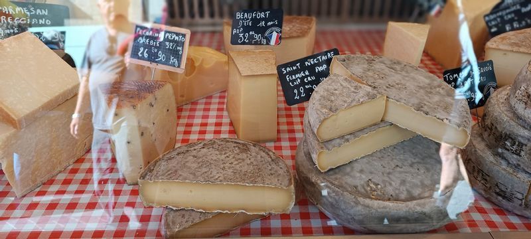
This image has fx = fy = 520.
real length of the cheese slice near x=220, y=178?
Best guess, 7.8 inches.
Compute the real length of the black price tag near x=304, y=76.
close to 4.4 inches
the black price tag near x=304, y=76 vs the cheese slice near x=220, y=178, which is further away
The black price tag is the more distant one.
